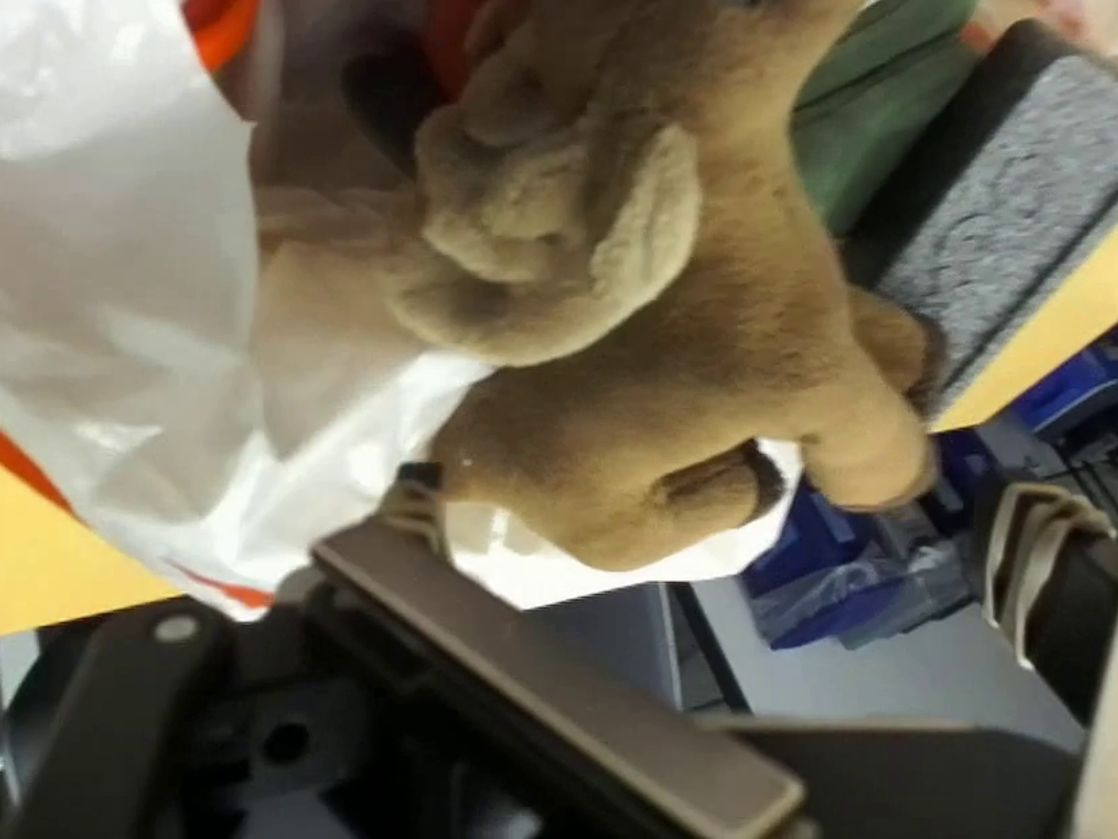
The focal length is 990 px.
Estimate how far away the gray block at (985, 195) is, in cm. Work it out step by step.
Physical size ~ 5.4 cm
Opposite edges: (921, 136), (1070, 272)
Size in the image = sqrt((1070 - 921)**2 + (272 - 136)**2) = 202 px
Distance = focal length * physical size / size in the image = 990 * 5.4 / 202 = 26.5 cm
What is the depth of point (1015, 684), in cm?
381.9
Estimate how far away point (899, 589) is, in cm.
338.1
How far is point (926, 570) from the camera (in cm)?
338.6
